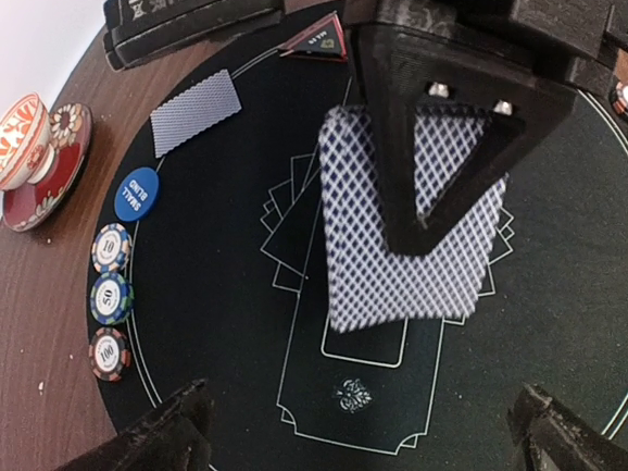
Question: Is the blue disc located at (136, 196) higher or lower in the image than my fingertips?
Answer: higher

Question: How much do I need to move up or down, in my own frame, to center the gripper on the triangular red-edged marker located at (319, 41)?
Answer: up: 10.8 cm

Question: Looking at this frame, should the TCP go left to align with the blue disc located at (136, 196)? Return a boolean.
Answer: true

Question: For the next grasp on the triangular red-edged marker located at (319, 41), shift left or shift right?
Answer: left

